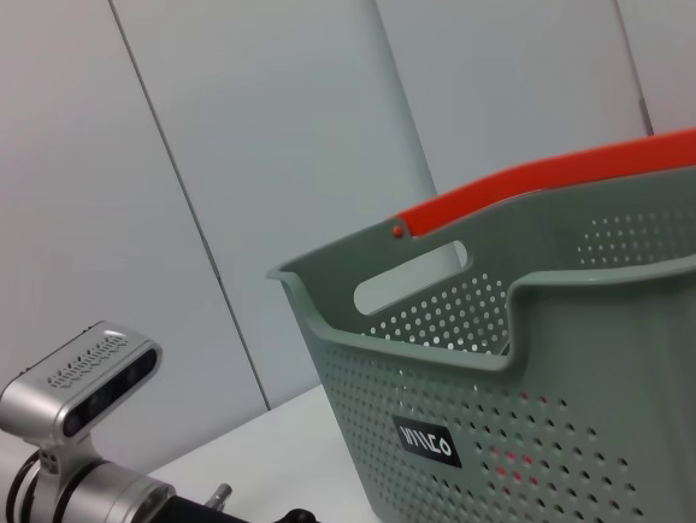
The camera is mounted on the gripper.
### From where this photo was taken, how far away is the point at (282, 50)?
0.856 metres.

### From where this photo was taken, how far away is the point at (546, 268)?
0.608 metres.

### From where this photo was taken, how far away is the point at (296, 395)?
0.889 metres.

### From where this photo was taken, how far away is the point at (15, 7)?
0.753 metres.

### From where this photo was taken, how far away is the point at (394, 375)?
0.385 metres.

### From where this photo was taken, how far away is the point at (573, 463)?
0.288 metres.

